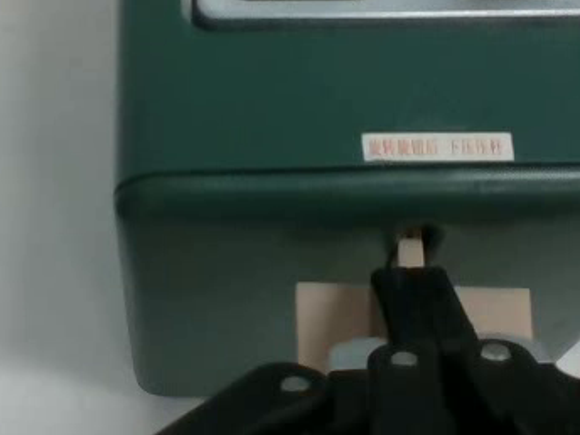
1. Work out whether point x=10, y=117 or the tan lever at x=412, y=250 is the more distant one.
Point x=10, y=117
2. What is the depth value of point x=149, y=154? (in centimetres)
19.5 centimetres
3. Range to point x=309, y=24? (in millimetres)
209 millimetres
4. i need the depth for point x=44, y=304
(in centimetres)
34.6 centimetres
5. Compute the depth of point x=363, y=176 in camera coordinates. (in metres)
0.197 metres
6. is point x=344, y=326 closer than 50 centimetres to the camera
Yes
